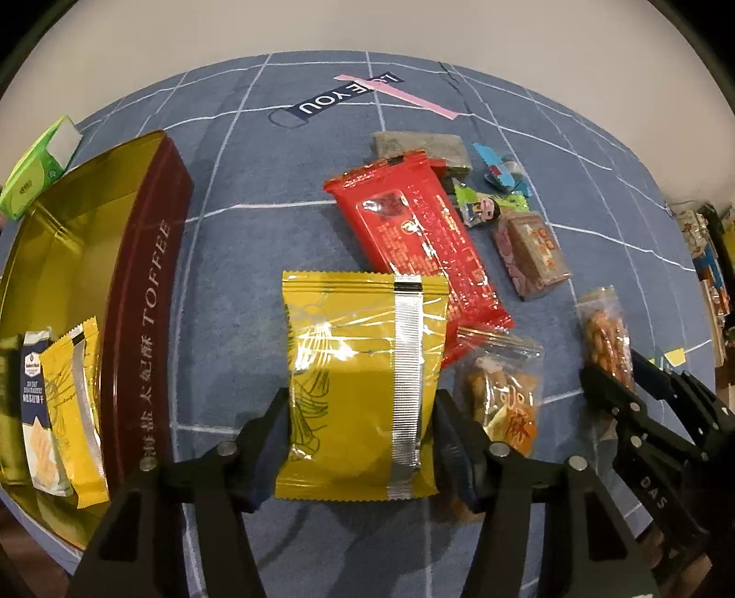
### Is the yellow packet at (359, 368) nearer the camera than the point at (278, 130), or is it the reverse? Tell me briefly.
Going with the yellow packet at (359, 368).

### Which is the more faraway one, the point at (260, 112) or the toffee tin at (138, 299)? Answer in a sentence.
The point at (260, 112) is more distant.

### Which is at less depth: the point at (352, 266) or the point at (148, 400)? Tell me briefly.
Should be the point at (148, 400).

